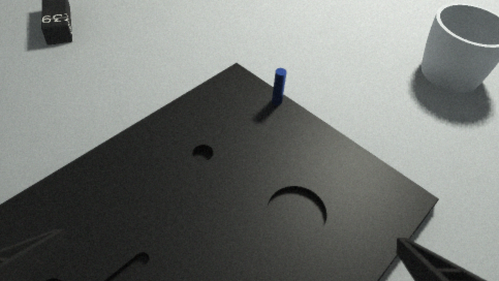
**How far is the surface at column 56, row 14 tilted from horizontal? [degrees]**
0

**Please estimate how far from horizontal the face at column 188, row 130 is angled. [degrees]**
0

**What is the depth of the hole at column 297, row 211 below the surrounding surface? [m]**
0.004

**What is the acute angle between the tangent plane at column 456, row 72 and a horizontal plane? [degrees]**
83

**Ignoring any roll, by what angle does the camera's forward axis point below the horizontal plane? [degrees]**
50

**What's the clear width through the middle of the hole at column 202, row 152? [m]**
0.013

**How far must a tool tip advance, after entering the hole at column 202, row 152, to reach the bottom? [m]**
0.006

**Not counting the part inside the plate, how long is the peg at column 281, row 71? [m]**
0.027

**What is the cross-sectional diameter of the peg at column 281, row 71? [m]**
0.007

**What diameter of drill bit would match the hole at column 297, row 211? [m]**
0.034

